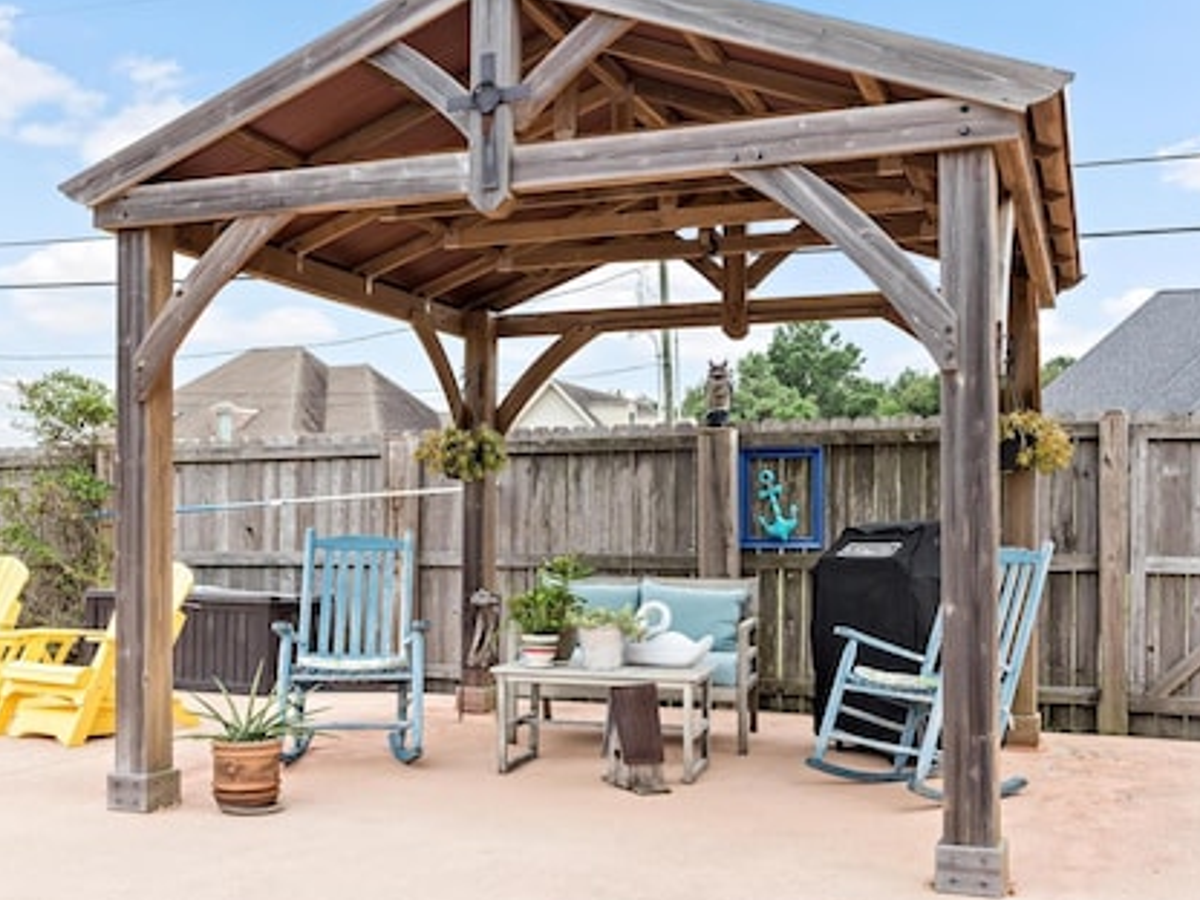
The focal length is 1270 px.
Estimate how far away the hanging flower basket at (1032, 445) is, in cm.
552.0
